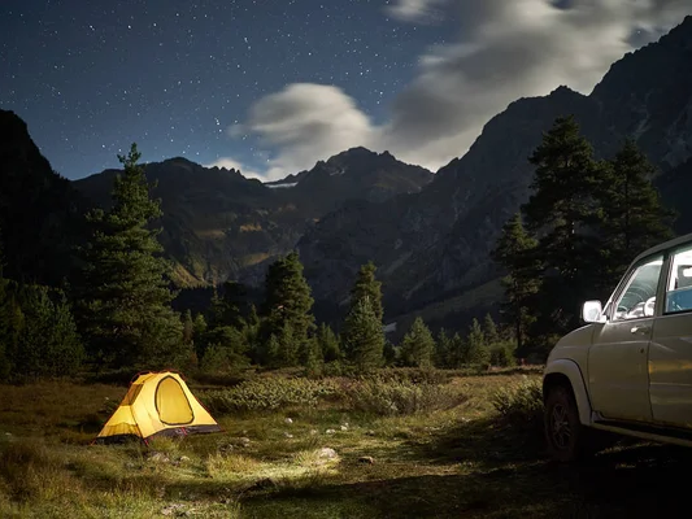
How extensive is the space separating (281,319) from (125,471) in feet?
139

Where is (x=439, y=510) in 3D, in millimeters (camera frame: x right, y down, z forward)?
(939, 2522, 4863)

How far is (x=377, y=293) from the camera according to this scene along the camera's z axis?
5651 cm

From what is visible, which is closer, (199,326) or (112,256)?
(112,256)

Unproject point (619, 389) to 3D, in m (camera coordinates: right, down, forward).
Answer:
(2.84, 1.35, 4.96)

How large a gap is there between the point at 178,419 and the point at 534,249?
2435cm

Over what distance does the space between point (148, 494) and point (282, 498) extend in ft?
5.46

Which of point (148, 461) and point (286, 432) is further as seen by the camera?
point (286, 432)

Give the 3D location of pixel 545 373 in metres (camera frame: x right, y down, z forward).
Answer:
(2.77, 1.58, 6.68)

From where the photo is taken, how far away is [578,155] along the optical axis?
94.5 feet

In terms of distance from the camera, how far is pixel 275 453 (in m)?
9.15

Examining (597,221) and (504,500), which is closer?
(504,500)

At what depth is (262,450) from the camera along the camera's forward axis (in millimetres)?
9467

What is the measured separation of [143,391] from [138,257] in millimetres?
18160

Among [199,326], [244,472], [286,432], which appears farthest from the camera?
[199,326]

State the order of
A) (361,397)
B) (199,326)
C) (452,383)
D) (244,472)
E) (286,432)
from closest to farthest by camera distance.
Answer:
(244,472), (286,432), (361,397), (452,383), (199,326)

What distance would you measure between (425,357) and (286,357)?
1342 cm

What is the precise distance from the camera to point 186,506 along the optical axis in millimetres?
5490

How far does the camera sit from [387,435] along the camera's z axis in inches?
427

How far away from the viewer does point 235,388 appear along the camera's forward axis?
1680 centimetres

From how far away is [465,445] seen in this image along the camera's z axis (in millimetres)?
8935

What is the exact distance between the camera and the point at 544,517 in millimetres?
4221

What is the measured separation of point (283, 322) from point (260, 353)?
586cm
